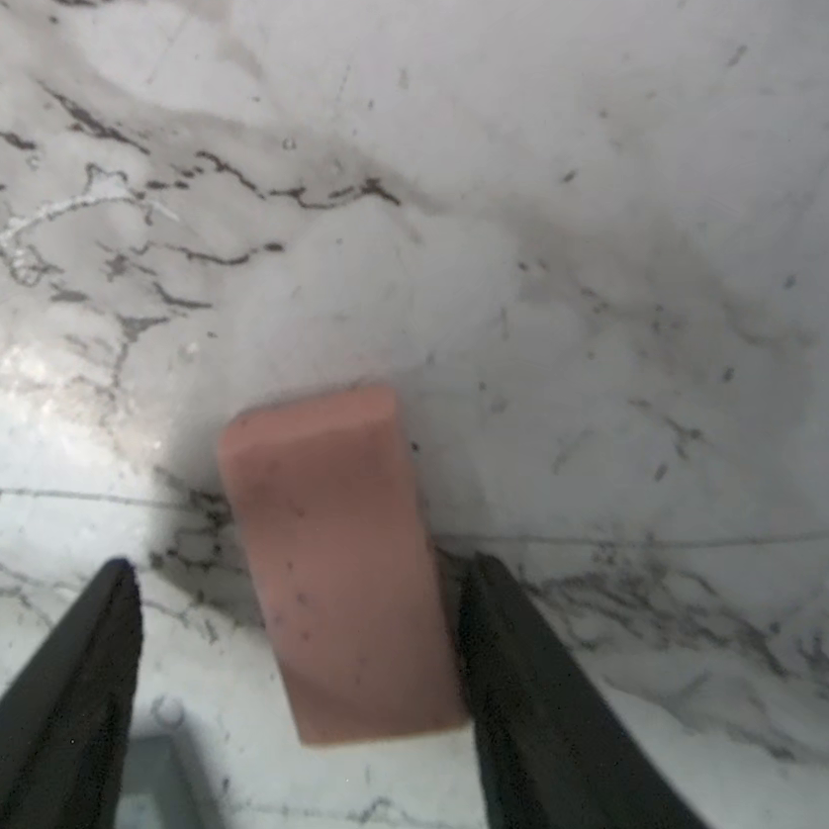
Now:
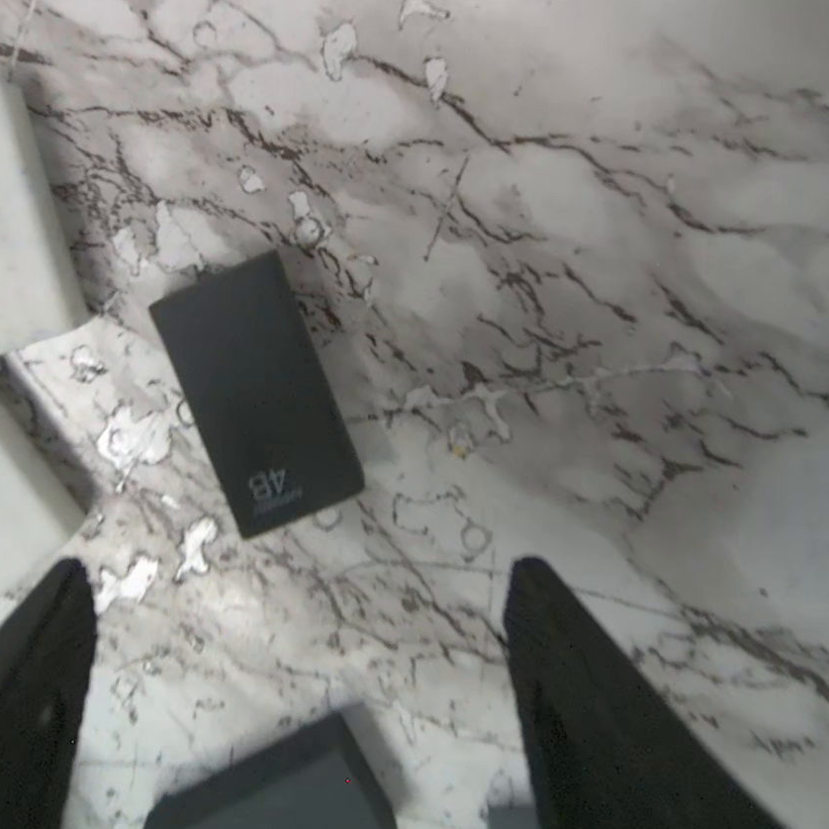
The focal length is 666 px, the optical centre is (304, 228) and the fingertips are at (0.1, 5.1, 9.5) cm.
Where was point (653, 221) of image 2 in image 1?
[20, 9]
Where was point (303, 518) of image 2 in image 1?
out of view
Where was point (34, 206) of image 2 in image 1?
out of view
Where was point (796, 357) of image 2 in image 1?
[243, 148]
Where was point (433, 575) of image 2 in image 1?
out of view
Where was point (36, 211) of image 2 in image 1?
out of view
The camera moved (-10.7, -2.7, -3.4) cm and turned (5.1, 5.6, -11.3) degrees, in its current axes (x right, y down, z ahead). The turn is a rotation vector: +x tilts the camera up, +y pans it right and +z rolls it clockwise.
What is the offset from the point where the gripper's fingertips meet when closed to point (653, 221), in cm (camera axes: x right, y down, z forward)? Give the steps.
Same point in image 1: (20, 9)
Lens distortion: small
With the camera's turn undone = (20, 9) rotated by (-5.1, -5.6, 11.3) degrees = (-6, 7)
Disparity in x = -6 - 653 = -659 px
Pixels from centre = -6 - 304 = -310 px
Depth = (focal length * move right - pixels from centre * move ahead) / disparity = (666 * (-10.7) - (-310) * (-3.4)) / (-659) = (-7126.2 - 1054) / (-659) = -8180.2 / (-659) = 12.4 cm
Right of the camera = (x - centre x) * depth / focal length = (653 - 304) * 12.4 / 666 = 6.5 cm
Down from the camera = (y - centre y) * depth / focal length = (221 - 228) * 12.4 / 666 = -0.1 cm
Offset = (right, down, depth) - fingertips = (6.5, -0.1, 12.4) - (0.1, 5.1, 9.5) = (6.4, -5.2, 2.9) cm
Between the fingers? no
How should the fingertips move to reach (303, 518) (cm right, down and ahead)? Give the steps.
Same point in image 1: out of view, so can't triangulate
Depth ~ 12.1 cm
Right of the camera ~ 0.0 cm
Down from the camera ~ 4.9 cm
Offset = (right, down, depth) - fingertips = (0.0, 4.9, 12.1) - (0.1, 5.1, 9.5) = (-0.1, -0.2, 2.6) cm
Between the fingers? no
